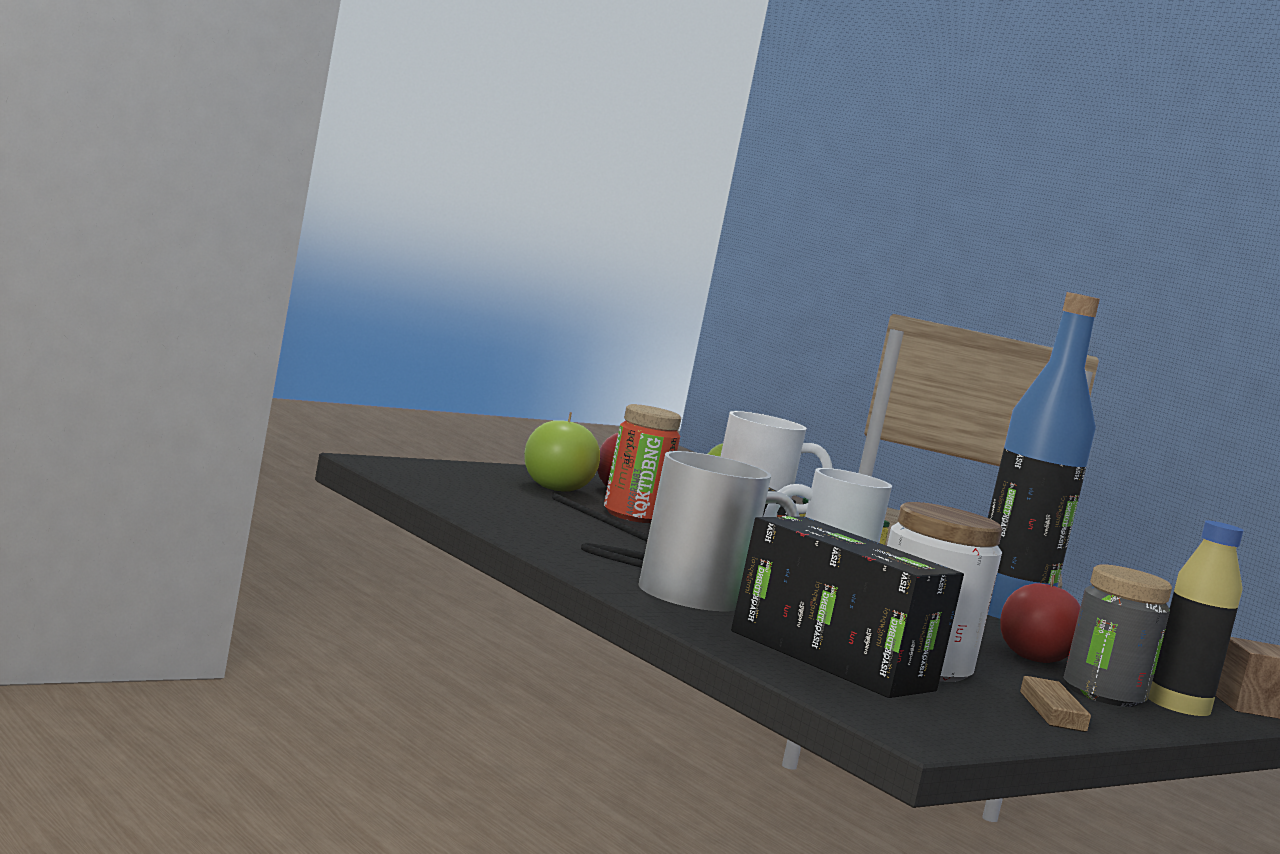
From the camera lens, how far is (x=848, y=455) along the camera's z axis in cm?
622.2

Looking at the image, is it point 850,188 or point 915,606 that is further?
point 850,188

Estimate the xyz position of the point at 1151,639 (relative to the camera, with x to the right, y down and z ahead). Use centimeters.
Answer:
(39.8, 16.5, 141.0)

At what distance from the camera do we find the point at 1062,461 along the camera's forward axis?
162.8cm

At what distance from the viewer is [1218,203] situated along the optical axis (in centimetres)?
502.8

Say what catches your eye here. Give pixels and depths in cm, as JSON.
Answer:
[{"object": "bottle", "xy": [1200, 624], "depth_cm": 142.9}, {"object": "box", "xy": [847, 605], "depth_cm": 133.3}]

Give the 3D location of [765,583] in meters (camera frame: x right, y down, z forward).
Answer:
(0.096, 0.120, 1.386)

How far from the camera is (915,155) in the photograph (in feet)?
19.91

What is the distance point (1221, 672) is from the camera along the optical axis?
144.9 cm

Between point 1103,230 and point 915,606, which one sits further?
point 1103,230

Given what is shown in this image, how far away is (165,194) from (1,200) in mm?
268

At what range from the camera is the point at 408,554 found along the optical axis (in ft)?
14.58

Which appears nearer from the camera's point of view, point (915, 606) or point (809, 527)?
point (915, 606)

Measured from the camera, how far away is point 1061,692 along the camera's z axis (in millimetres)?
1365

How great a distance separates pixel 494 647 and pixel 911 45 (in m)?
3.17

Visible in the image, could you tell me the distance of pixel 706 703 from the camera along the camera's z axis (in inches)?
145.84

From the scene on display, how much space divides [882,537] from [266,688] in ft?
5.59

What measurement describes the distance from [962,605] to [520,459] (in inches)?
185.93
